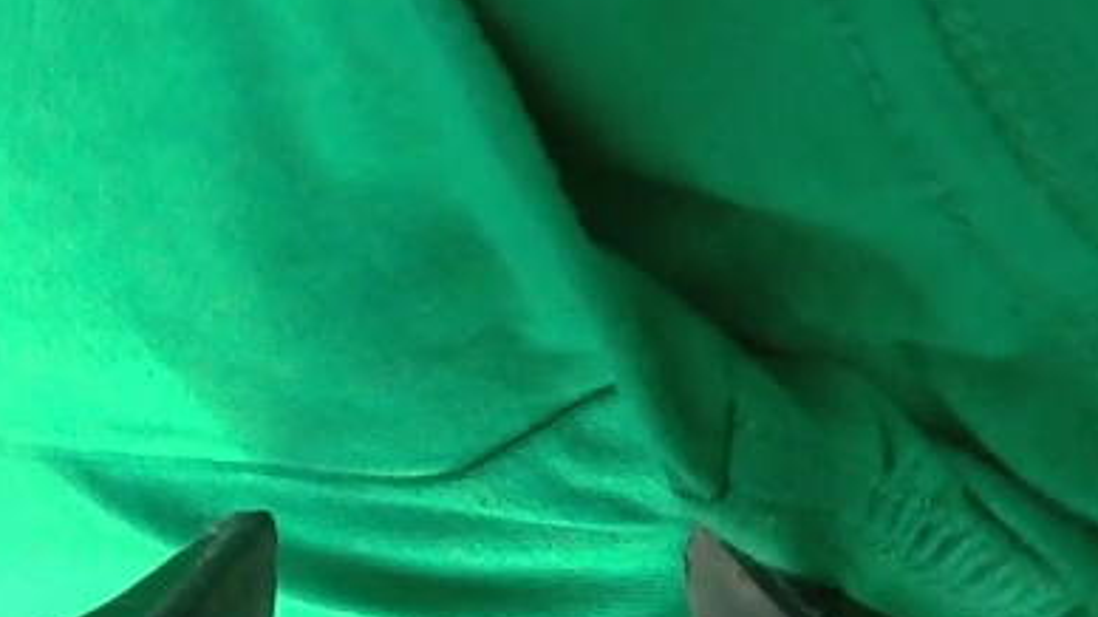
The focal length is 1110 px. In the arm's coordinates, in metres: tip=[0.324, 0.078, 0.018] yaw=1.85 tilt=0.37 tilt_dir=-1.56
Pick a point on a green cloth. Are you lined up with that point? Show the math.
Green cloth: at (499, 145)
Spot straight below the gripper: (492, 520)
Gap right in the picture ≈ 0.000 m
Gap up in the picture ≈ 0.056 m
Picture right, in the arm's axes = (cos(yaw), sin(yaw)) = (cos(1.85), sin(1.85)) = (-0.276, 0.961)
Picture up, in the arm's axes = (-sin(yaw), cos(yaw)) = (-0.961, -0.276)
Move = gap right × picture right + gap up × picture up = 0.000 × (-0.276, 0.961) + 0.056 × (-0.961, -0.276) = (-0.054, -0.015) m
New position = tip + move = (0.324, 0.078) + (-0.054, -0.015) = (0.270, 0.063) m
Distance to move = √((-0.054)² + (-0.015)²) = 0.056 m
Lined up (within 0.02 m)? 0.056 ≥ 0.02, so no
